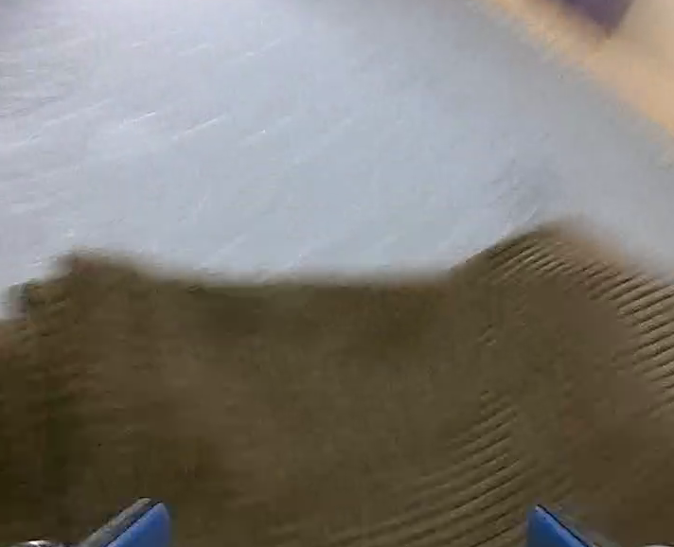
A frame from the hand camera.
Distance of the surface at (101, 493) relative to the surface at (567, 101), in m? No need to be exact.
It comes to 0.74 m.

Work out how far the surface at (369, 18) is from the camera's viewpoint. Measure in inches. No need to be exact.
I'd estimate 30 in.

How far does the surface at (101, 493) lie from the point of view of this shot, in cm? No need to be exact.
Around 19 cm.

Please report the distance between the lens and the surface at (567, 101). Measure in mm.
I'd say 787 mm.

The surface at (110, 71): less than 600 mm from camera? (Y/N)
Y

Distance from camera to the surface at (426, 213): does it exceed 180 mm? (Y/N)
Y

